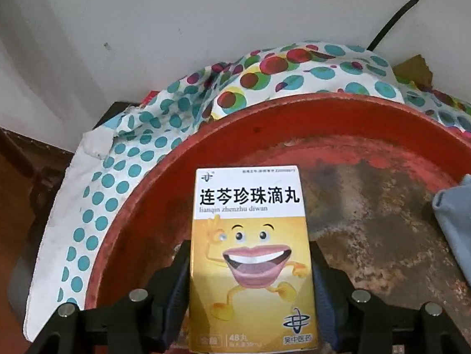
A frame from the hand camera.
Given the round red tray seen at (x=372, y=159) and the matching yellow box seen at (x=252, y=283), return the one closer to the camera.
matching yellow box
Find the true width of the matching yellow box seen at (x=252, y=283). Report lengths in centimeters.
4.9
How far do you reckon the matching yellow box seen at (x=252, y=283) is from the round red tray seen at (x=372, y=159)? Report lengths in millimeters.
152
